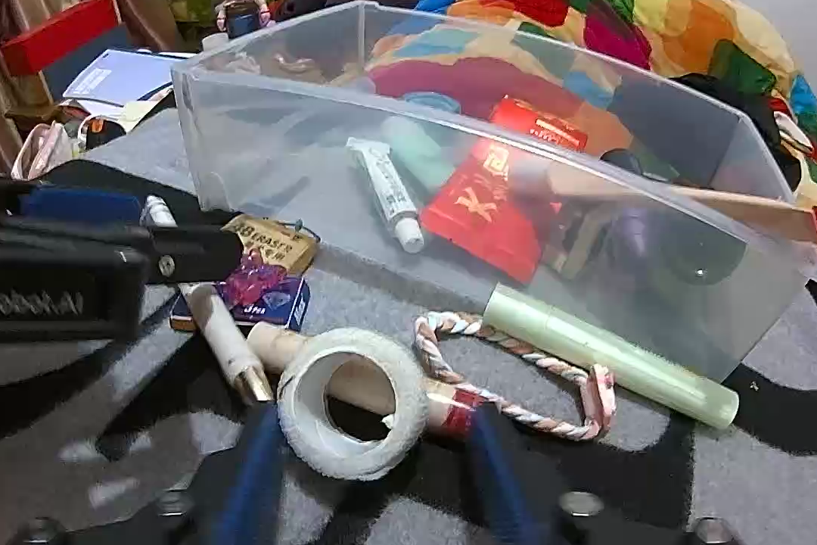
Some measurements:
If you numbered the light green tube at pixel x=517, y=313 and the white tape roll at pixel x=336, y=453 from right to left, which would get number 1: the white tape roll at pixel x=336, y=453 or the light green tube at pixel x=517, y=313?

the light green tube

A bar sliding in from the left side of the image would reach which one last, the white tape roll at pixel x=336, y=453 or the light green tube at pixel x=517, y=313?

the light green tube

